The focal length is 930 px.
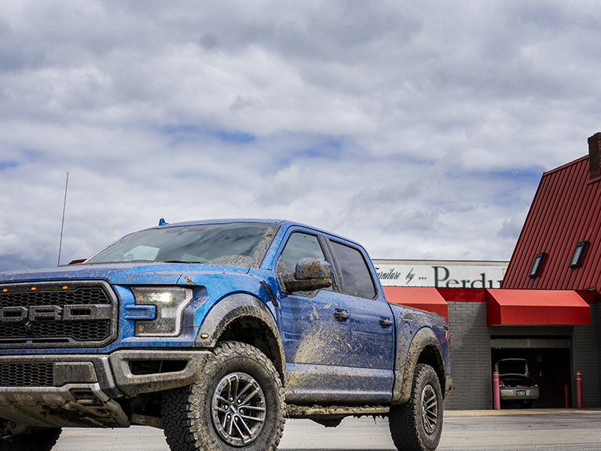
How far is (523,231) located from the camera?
3987 cm

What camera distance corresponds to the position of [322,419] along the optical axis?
8.71 meters

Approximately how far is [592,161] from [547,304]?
806 cm

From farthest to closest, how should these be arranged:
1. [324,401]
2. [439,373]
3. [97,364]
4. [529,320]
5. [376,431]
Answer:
[529,320], [376,431], [439,373], [324,401], [97,364]

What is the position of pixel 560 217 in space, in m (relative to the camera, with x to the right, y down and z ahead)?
(10.31, -0.33, 36.51)

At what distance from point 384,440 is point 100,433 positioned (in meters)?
6.67

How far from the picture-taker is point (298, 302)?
7.62 m

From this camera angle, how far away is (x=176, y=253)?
25.9 feet

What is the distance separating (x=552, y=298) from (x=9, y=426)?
81.8 feet

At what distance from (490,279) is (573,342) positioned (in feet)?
41.7

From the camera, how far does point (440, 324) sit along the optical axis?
1046cm

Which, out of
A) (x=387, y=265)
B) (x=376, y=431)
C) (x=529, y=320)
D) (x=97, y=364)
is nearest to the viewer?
(x=97, y=364)

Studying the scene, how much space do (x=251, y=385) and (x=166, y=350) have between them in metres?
0.80

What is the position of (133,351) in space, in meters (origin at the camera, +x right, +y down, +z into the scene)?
(-1.11, 0.84, 6.19)

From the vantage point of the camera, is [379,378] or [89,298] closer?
[89,298]

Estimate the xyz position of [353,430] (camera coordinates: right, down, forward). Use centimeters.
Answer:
(97, 372, 1670)

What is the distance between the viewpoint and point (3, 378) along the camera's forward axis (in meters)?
6.40

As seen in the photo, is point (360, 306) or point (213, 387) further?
point (360, 306)

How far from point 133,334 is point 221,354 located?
0.65 metres

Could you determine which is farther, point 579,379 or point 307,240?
point 579,379

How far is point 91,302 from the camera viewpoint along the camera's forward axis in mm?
6309

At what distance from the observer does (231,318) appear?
262 inches

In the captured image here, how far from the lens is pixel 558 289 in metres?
32.3
